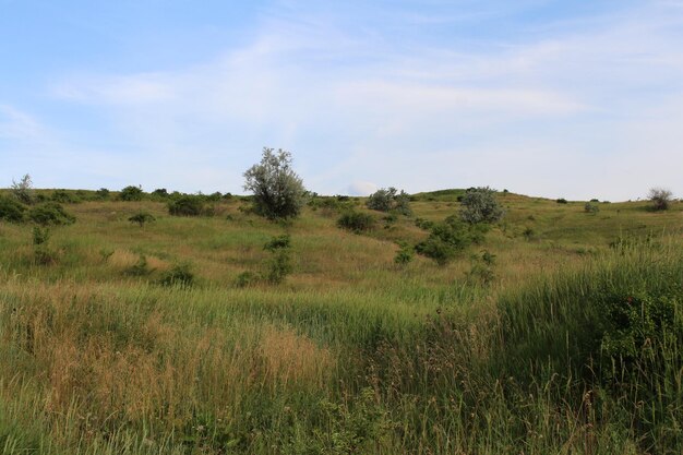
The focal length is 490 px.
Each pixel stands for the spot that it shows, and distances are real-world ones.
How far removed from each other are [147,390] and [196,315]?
4056 millimetres

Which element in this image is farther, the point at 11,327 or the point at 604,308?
the point at 11,327

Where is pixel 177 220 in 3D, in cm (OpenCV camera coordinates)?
(-955, -38, 2828)

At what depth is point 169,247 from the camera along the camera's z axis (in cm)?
2169

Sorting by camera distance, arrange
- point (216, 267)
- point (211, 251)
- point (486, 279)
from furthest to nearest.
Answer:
point (211, 251)
point (216, 267)
point (486, 279)

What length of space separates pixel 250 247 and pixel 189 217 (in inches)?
412

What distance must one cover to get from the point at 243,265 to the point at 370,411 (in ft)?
51.7

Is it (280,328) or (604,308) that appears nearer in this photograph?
(604,308)

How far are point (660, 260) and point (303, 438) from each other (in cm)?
445

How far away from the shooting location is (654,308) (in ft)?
14.4

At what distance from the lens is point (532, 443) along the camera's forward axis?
3.36 metres

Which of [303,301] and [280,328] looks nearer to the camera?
[280,328]

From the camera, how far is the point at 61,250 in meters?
16.2

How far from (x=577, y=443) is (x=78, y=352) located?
514 cm

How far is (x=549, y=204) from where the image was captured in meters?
66.4

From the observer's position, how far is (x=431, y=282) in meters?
14.6

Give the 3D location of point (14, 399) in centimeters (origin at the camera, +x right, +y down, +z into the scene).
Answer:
(-244, 128, 362)

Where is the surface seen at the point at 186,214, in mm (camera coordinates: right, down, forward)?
(-10994, -926, 34375)

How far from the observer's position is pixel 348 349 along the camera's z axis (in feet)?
23.8

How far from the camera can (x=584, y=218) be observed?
4519 cm

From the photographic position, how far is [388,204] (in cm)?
5297

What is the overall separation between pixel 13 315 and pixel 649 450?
7000 millimetres

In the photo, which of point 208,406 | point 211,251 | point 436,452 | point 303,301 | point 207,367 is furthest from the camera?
point 211,251
